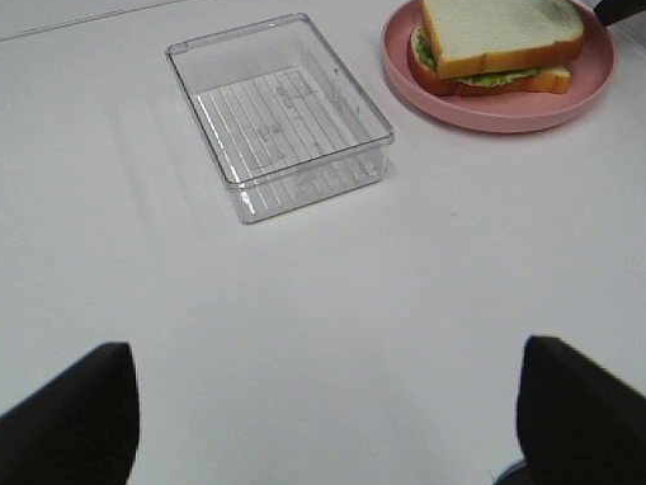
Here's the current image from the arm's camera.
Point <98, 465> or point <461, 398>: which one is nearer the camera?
Point <98, 465>
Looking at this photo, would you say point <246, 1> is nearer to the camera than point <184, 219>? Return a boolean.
False
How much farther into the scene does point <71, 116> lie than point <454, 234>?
0.098 m
